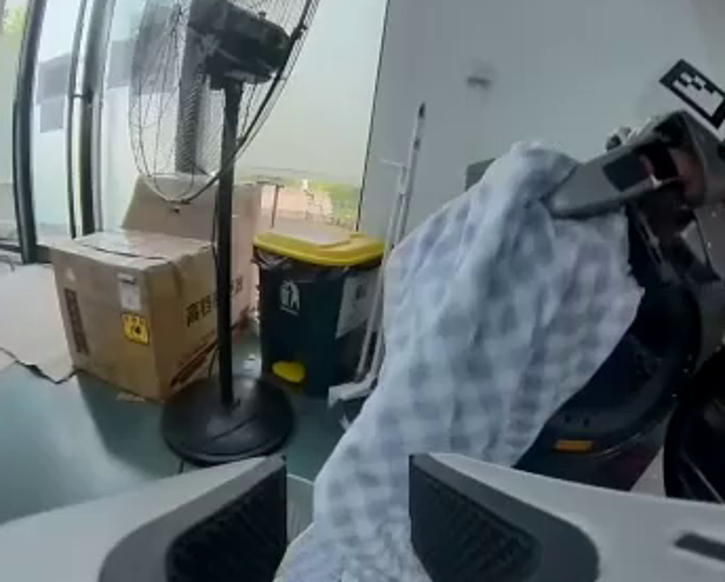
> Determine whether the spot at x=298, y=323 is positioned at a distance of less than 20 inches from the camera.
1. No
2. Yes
1.
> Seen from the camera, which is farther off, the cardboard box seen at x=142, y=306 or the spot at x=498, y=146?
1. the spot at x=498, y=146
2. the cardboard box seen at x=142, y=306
1.
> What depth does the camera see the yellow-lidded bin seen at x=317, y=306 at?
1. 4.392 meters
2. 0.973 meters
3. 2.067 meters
2.
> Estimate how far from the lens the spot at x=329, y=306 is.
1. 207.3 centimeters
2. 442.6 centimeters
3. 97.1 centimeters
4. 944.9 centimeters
3.
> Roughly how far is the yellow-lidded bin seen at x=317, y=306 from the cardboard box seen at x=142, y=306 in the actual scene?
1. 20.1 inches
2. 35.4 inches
1.
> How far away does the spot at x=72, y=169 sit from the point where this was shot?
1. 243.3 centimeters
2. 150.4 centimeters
2.
